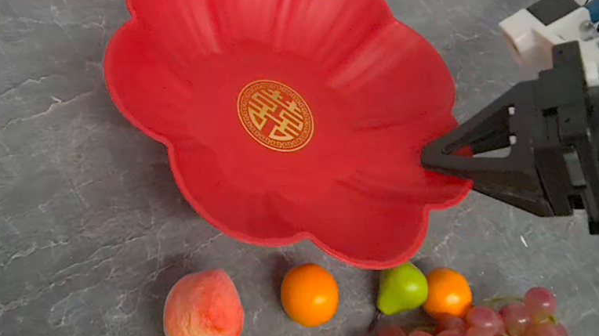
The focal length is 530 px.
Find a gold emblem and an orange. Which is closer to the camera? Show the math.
Gold emblem: pixel (277, 119), depth ≈ 38.2 cm
Orange: pixel (308, 292), depth ≈ 29.8 cm
Depths: 29.8 < 38.2
Answer: orange
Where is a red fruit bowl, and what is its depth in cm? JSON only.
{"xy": [271, 74], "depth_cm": 40.8}
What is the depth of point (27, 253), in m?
0.278
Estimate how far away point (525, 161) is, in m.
0.303
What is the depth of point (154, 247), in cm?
30.6
